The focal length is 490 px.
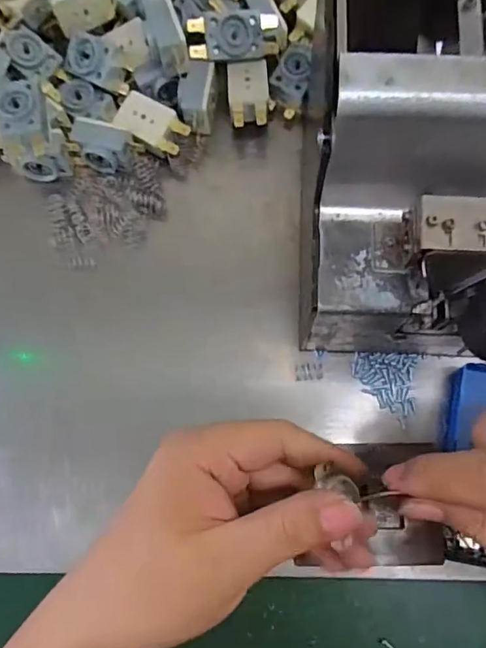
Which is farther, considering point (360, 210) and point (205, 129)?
point (205, 129)

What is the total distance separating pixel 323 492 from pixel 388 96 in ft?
0.492

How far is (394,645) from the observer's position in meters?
0.273

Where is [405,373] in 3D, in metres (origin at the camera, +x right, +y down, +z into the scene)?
(0.101, 0.032, 0.299)

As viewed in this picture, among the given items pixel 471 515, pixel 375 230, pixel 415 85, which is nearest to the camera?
pixel 471 515

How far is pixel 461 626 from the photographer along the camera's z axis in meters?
0.272

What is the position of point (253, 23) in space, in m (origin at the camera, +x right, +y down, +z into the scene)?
(0.008, -0.194, 0.345)

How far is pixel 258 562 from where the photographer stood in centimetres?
17.9

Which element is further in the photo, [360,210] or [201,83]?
[201,83]

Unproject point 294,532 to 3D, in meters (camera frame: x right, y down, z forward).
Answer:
(0.020, 0.080, 0.179)

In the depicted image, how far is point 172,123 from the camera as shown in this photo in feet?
1.124

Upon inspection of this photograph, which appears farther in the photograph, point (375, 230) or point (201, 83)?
point (201, 83)

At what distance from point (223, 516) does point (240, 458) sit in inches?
0.94

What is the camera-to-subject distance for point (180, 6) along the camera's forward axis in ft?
1.186

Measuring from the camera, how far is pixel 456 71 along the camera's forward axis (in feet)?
0.633

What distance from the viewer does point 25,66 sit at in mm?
348

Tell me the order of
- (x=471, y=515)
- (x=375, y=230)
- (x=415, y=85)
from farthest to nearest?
(x=375, y=230) > (x=415, y=85) > (x=471, y=515)

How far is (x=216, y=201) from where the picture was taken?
1.167 feet

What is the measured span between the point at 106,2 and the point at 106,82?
5.2cm

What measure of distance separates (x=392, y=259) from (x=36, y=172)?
24.9 centimetres

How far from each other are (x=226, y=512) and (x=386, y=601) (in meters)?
0.158

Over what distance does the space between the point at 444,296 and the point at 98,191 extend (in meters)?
0.237

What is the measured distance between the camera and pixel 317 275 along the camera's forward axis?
23.9cm
